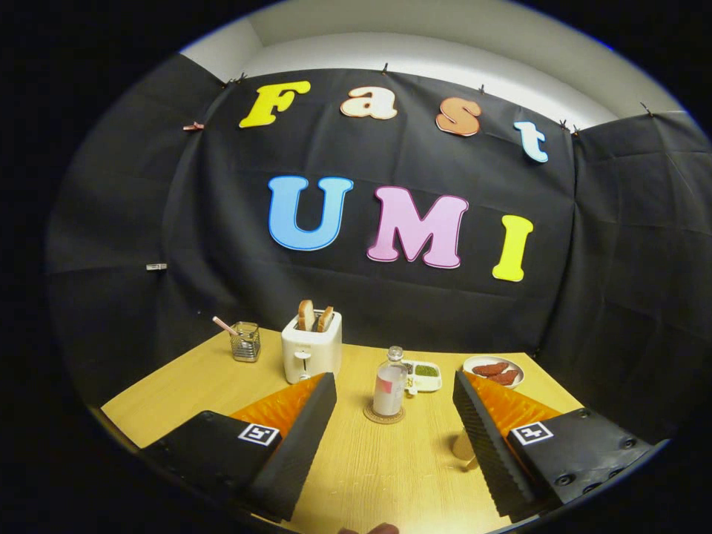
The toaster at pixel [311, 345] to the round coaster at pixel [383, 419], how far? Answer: roughly 24.2 centimetres
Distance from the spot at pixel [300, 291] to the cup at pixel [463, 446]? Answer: I get 76.3 centimetres.
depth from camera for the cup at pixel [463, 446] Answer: It's 27.2 centimetres away.
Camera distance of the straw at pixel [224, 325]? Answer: I'd say 60.4 centimetres.
